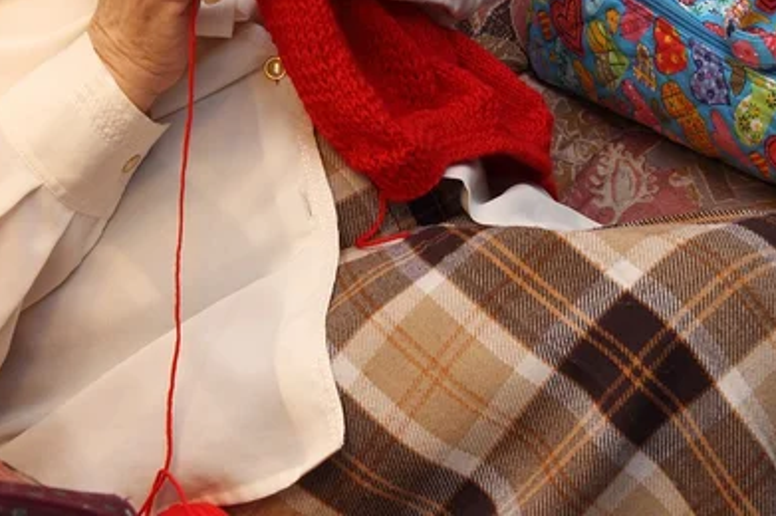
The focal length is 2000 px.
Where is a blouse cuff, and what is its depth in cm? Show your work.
Location: (78, 129)
Endpoints: (40, 66), (118, 201)
Span in pixels = √((118 - 40)² + (201 - 66)²) = 156 px
Physical span ≈ 9.0 cm
Depth = focal length × physical span / span in pixels = 2000 × 9.0 / 156 = 115.4 cm
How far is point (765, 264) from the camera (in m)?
1.162
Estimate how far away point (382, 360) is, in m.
1.163
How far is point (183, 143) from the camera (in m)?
1.237
